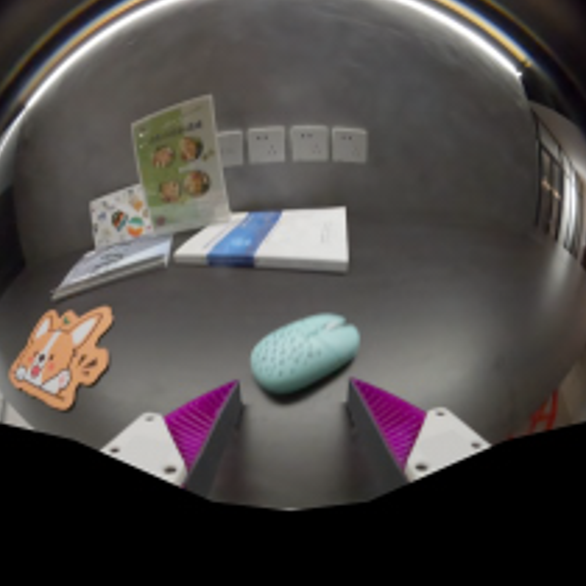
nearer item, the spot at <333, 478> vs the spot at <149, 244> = The spot at <333, 478>.
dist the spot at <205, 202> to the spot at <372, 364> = 480 mm.
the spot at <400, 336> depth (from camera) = 248 mm.
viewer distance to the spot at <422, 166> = 540 mm.
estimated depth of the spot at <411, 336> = 246 mm.
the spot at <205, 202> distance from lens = 501 mm.
